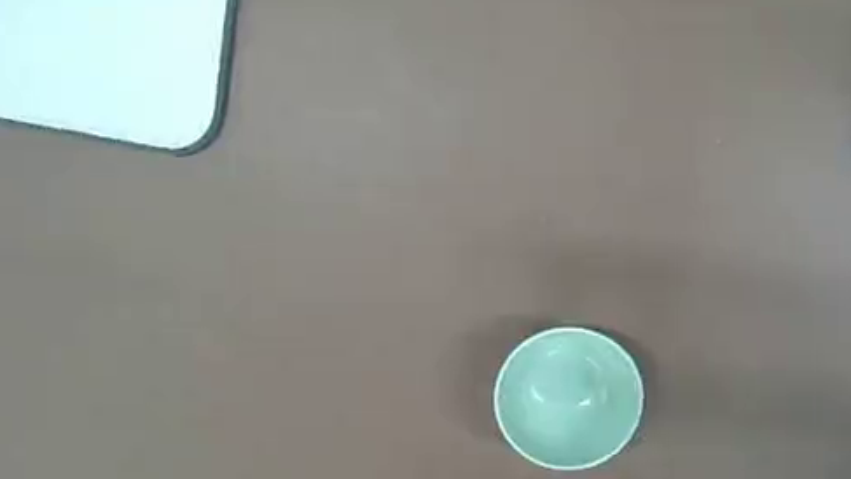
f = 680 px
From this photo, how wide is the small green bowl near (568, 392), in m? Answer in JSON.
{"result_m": 0.124}

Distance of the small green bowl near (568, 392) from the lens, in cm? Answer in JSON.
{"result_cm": 58.6}

